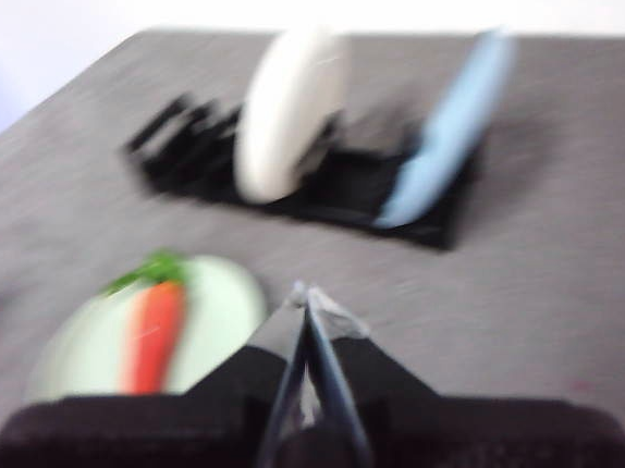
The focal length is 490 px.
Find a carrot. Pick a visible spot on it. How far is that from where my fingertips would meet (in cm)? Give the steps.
Where the fingertips would meet: pixel (307, 299), depth ~ 13.4 cm
Carrot: pixel (160, 312), depth ~ 45.7 cm
Forward = object depth - fingertip depth = 45.7 - 13.4 = 32.3 cm
Right of the fingertips ~ -13.7 cm
Down from the fingertips ~ 7.4 cm
Straight-line distance = sqrt(forward**2 + right**2 + down**2) = sqrt(32.3**2 + (-13.7)**2 + 7.4**2) = 35.9 cm
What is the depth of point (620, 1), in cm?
64.9
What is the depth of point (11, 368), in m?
0.49
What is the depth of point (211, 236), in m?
0.57
